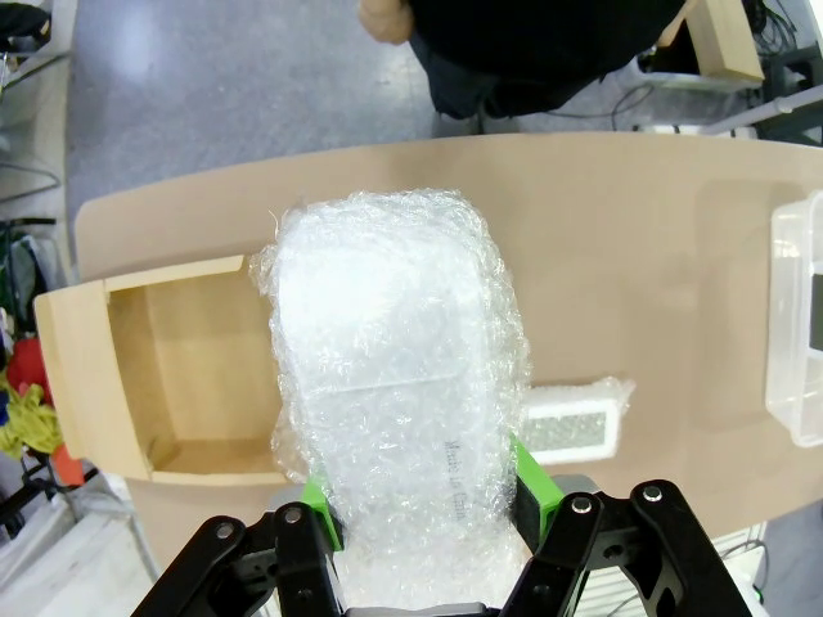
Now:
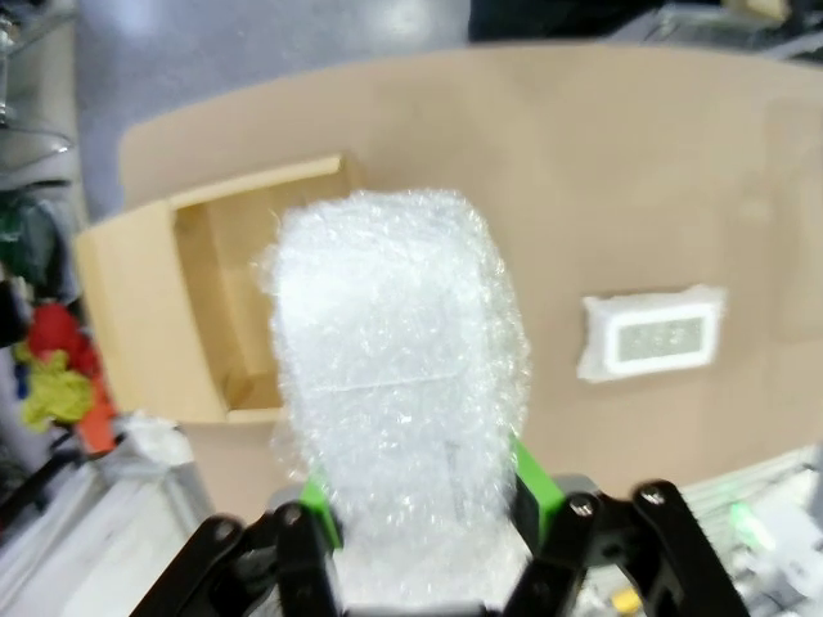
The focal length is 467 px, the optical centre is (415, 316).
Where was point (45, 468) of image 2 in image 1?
[19, 493]
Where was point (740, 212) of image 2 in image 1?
[663, 301]
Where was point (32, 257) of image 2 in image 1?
[14, 291]
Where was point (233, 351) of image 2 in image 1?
[163, 417]
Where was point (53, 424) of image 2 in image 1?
[26, 454]
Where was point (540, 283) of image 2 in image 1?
hidden
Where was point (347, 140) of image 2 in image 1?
[265, 232]
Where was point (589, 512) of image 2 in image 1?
on the gripper
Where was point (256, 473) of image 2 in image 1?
[187, 526]
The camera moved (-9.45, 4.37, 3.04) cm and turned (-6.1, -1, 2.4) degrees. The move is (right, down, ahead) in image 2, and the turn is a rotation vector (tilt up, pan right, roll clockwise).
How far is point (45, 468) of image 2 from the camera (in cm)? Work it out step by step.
Same point in image 1: (19, 493)
Lens distortion: too large to triangulate
Depth ≈ 138.7 cm
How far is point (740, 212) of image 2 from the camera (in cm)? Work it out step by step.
Same point in image 1: (663, 301)
Lens distortion: too large to triangulate
Depth ≈ 47.1 cm
